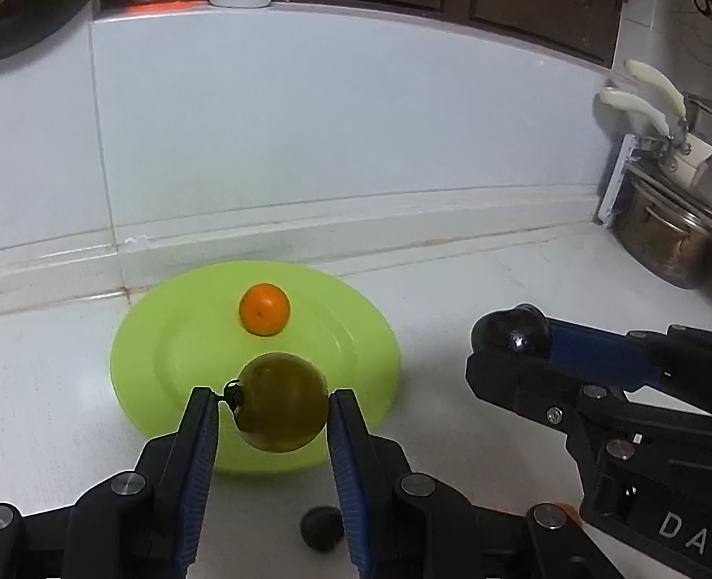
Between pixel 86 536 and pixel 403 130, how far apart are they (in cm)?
43.6

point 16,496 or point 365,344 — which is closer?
point 16,496

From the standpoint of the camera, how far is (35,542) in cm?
5.6

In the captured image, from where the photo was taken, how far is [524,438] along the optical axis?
1.034ft

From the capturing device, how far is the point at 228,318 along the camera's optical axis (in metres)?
0.360

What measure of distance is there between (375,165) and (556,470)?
326 millimetres

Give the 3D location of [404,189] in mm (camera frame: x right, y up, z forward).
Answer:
(55, 108, 477)

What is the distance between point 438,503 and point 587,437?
48 mm

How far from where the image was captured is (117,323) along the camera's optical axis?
13.39 inches

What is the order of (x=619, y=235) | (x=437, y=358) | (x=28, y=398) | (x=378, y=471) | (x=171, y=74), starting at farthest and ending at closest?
(x=619, y=235), (x=437, y=358), (x=171, y=74), (x=28, y=398), (x=378, y=471)

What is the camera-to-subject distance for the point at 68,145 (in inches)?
11.19

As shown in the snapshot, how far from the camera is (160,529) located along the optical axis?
0.066 meters

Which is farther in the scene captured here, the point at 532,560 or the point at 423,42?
the point at 423,42

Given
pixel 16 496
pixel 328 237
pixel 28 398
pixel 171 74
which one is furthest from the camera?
pixel 328 237

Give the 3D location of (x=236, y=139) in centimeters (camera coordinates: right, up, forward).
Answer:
(-9.9, 12.9, 35.5)

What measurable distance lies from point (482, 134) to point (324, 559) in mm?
450

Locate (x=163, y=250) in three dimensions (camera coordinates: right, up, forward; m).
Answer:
(-0.171, 0.035, 0.370)

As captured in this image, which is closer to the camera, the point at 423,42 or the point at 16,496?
the point at 16,496

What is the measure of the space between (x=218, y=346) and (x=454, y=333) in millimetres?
209

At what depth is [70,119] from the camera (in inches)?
10.76

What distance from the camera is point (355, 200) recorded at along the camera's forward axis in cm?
45.4

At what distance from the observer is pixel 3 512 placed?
0.055 metres

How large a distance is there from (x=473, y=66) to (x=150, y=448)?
1.515 ft
